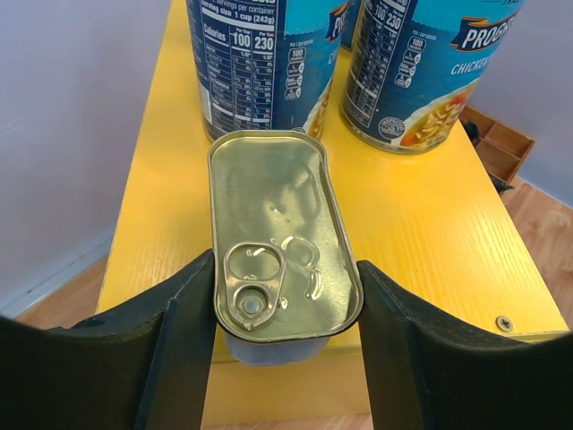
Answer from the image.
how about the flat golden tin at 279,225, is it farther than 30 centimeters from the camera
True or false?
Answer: false
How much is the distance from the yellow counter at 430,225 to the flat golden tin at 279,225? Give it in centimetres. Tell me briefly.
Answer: Best guess: 11.3 centimeters.
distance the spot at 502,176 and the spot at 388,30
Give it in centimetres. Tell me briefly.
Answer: Approximately 63.4 centimeters.
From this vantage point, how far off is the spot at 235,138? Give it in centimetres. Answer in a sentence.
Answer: Its depth is about 17.0 centimeters.
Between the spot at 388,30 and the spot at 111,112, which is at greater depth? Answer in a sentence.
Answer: I'd go with the spot at 111,112.
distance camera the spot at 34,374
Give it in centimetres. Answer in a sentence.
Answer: Its depth is about 4.3 centimeters.
